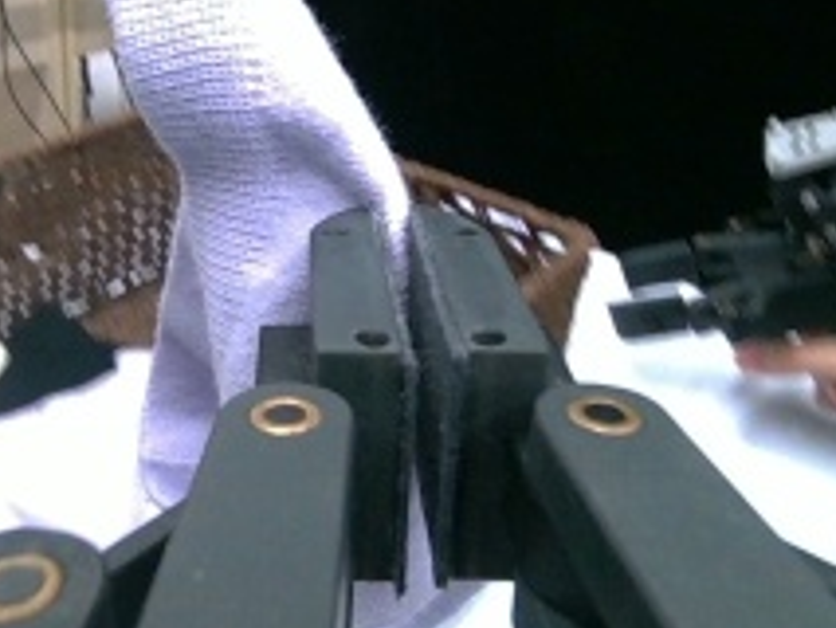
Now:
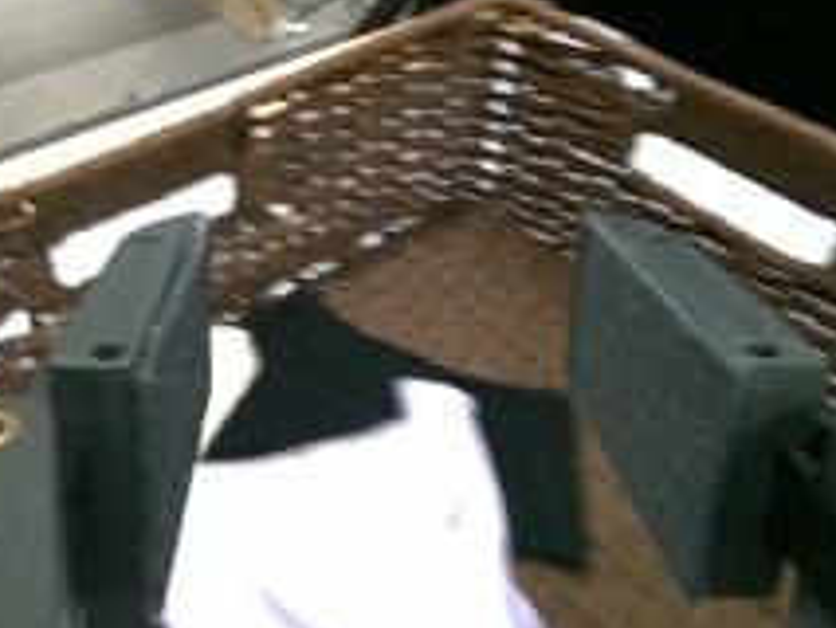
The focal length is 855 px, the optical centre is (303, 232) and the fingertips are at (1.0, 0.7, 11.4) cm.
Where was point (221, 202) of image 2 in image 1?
out of view
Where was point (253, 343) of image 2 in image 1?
[4, 346]
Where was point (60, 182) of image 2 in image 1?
out of view
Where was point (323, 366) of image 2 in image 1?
[60, 353]
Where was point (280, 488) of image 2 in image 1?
[26, 430]
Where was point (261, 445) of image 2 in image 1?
[8, 404]
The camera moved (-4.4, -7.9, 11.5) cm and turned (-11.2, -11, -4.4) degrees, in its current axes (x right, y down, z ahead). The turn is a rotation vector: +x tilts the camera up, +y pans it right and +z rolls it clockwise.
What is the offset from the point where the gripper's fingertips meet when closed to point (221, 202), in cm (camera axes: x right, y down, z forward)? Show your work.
In image 1: out of view, so can't triangulate
Estimated depth ≈ 33.7 cm
Right of the camera = (x - centre x) * depth / focal length = (221 - 303) * 33.7 / 855 = -3.2 cm
Down from the camera = (y - centre y) * depth / focal length = (202 - 232) * 33.7 / 855 = -1.2 cm
Offset = (right, down, depth) - fingertips = (-3.2, -1.2, 33.7) - (1.0, 0.7, 11.4) = (-4.2, -1.9, 22.3) cm
Between the fingers? no
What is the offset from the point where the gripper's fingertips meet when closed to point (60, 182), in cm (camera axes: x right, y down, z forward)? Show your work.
In image 1: out of view, so can't triangulate
Estimated depth ≈ 28.5 cm
Right of the camera = (x - centre x) * depth / focal length = (60 - 303) * 28.5 / 855 = -8.1 cm
Down from the camera = (y - centre y) * depth / focal length = (182 - 232) * 28.5 / 855 = -1.7 cm
Offset = (right, down, depth) - fingertips = (-8.1, -1.7, 28.5) - (1.0, 0.7, 11.4) = (-9.1, -2.4, 17.1) cm
Between the fingers? no
